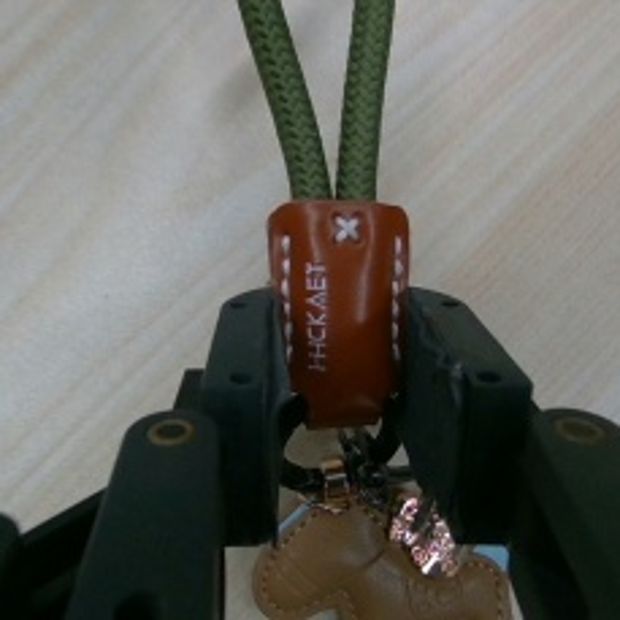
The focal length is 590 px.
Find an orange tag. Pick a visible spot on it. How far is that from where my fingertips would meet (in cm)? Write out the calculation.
Where the fingertips would meet: pixel (345, 328), depth ≈ 11.2 cm
Orange tag: pixel (337, 239), depth ≈ 8.9 cm
Ahead = object depth − fingertip depth = 8.9 − 11.2 = -2.3 cm
Right of the fingertips ≈ -0.4 cm
Down from the fingertips ≈ -1.5 cm
Distance = √(ahead² + right² + down²) = √((-2.3)² + (-0.4)² + (-1.5)²) = 2.8 cm
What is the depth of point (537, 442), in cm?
6.8
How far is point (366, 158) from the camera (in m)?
0.092
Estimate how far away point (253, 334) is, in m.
0.085
